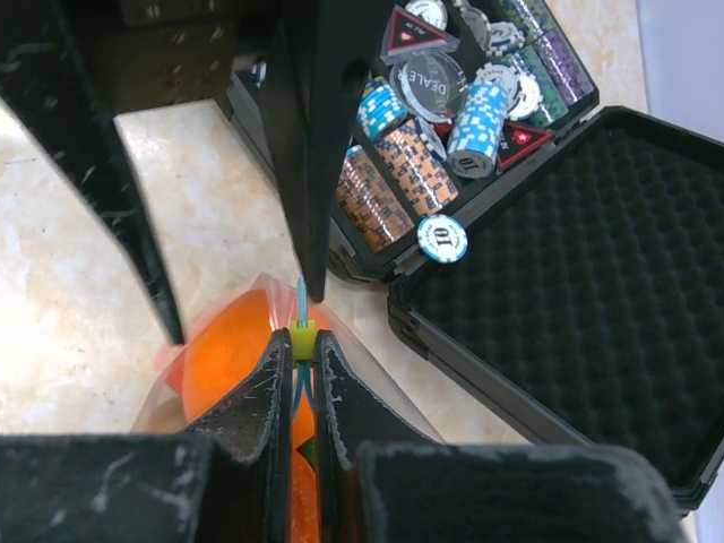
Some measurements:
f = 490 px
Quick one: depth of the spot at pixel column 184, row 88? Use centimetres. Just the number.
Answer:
15.2
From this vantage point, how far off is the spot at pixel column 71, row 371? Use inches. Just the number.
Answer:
11.8
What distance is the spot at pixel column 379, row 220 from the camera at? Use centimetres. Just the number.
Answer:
34.8
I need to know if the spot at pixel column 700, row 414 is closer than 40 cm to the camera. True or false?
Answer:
true
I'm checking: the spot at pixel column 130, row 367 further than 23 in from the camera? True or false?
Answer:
false
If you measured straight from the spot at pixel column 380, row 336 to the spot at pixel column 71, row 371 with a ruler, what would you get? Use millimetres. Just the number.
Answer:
229
